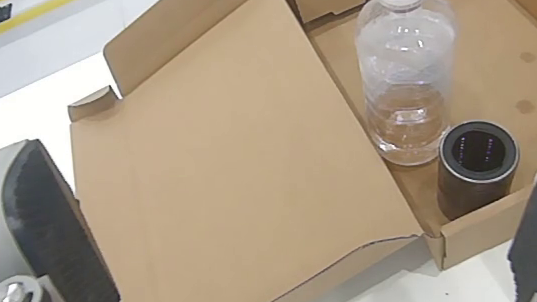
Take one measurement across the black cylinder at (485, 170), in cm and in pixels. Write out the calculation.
Physical size ≈ 4.6 cm
Opposite edges: (439, 170), (514, 170)
Apparent size = 514 − 439 = 75 px
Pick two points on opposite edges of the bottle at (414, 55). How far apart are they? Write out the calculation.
Physical size ≈ 6.0 cm
Opposite edges: (358, 51), (452, 58)
Apparent size = √((452 − 358)² + (58 − 51)²) = 94 px
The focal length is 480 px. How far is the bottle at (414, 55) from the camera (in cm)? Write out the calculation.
Distance = focal length × physical size / apparent size = 480 × 6.0 / 94 = 30.6 cm
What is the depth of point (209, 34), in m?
0.49
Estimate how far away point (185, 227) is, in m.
0.39
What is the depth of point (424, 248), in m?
0.36
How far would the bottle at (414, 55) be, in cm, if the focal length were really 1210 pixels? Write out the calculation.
Distance = focal length × physical size / apparent size = 1210 × 6.0 / 94 = 77.2 cm
